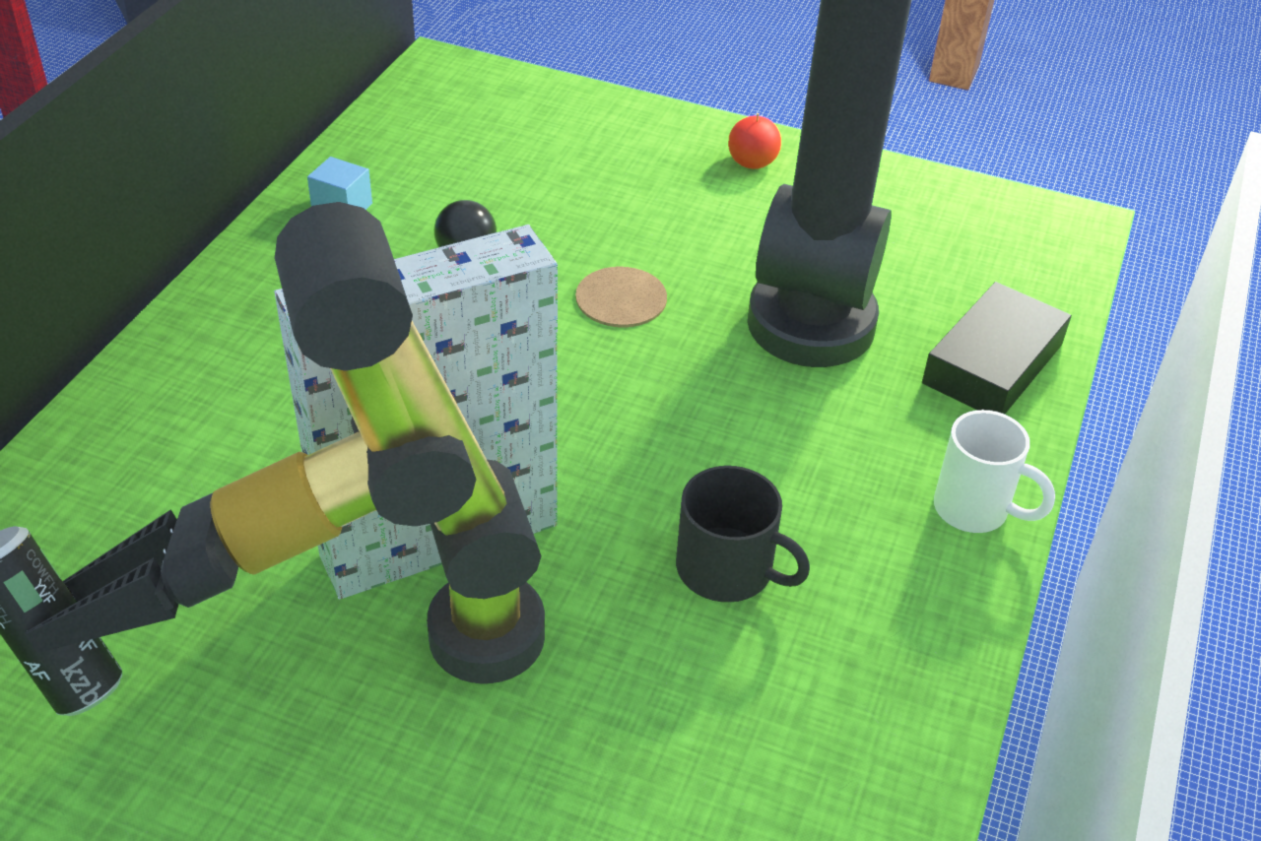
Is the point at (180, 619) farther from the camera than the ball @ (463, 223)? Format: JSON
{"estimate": false}
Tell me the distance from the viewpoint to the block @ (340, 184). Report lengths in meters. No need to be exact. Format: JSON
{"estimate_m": 1.6}
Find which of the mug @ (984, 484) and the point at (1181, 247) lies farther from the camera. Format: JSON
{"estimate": "point at (1181, 247)"}
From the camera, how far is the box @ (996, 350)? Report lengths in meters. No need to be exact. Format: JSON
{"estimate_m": 1.4}
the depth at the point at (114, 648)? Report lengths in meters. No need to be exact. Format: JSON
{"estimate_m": 1.2}
